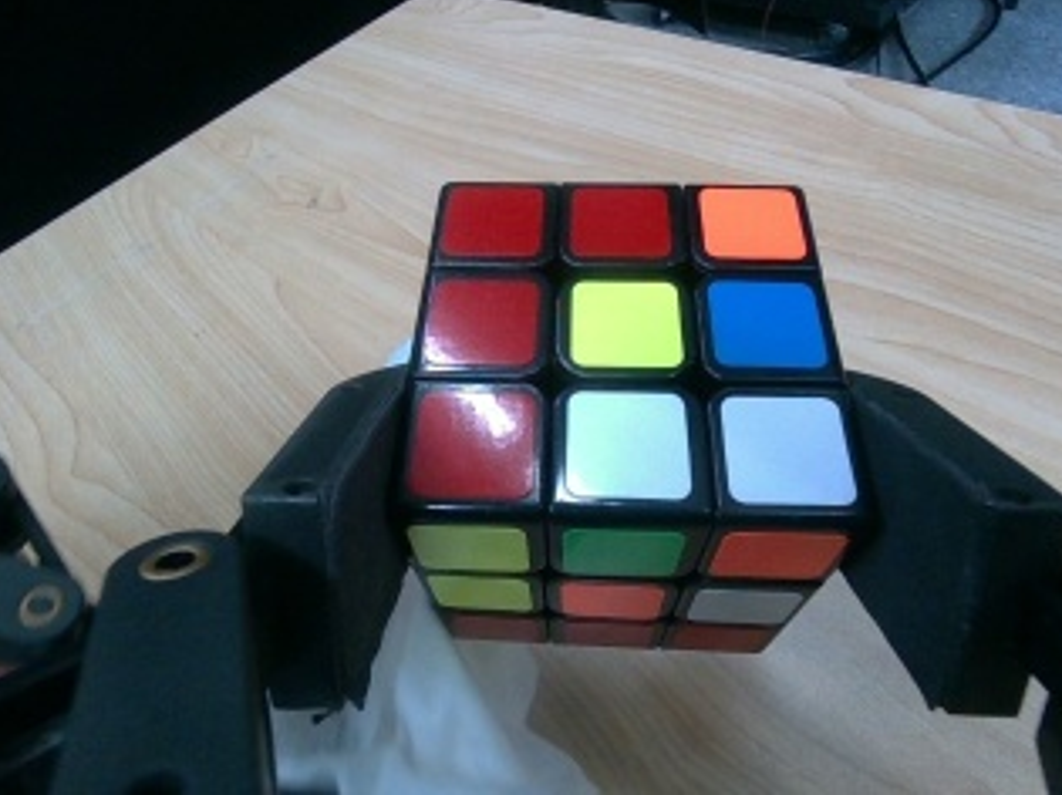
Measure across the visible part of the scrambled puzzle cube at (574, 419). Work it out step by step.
Real span ≈ 4.8 cm
Edge pixels: (406, 419), (851, 419)
Span in the image = 851 - 406 = 445 px
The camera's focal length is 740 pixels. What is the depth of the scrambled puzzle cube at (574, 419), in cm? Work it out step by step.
Distance from the camera = focal length * real span / span in the image = 740 * 4.8 / 445 = 8.0 cm
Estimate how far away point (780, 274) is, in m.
0.088
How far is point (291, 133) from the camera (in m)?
0.416
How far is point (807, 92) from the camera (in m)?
0.335
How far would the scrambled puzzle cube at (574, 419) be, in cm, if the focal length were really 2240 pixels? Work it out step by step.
Distance from the camera = focal length * real span / span in the image = 2240 * 4.8 / 445 = 24.2 cm
